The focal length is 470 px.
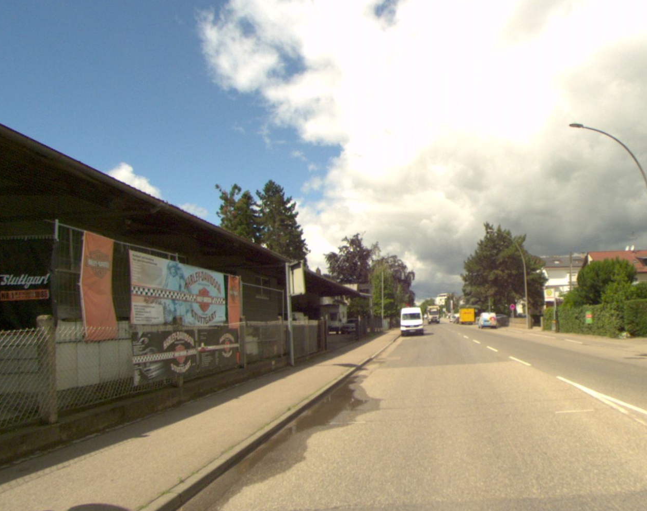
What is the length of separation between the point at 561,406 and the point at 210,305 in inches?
352

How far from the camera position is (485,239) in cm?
5392

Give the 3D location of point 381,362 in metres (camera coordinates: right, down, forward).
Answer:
(2.36, 4.23, 18.21)

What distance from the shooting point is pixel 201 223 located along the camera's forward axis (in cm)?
1402

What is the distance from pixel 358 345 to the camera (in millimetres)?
27626

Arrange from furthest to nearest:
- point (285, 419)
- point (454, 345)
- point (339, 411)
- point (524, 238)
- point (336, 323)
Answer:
point (524, 238) > point (336, 323) > point (454, 345) > point (339, 411) > point (285, 419)

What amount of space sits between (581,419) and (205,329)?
30.1 feet

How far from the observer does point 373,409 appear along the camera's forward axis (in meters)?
8.56

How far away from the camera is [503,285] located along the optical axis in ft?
174

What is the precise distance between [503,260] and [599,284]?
27942 mm

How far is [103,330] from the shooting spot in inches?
355

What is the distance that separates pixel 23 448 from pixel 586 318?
95.2ft

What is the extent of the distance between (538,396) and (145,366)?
6935 mm

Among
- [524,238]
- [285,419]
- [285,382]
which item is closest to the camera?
[285,419]

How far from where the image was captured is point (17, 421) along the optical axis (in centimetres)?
778

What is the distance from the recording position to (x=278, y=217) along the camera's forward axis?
239ft

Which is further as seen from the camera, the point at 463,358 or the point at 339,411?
the point at 463,358

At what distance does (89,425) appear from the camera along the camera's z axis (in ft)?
22.2

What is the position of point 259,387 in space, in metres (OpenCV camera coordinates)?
(-1.39, 3.15, 11.45)

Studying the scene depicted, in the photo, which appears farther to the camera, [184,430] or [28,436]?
[184,430]

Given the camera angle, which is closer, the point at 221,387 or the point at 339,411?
the point at 339,411

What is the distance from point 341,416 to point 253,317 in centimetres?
1969

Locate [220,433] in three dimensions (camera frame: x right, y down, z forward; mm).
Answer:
(-1420, 2584, 7037)
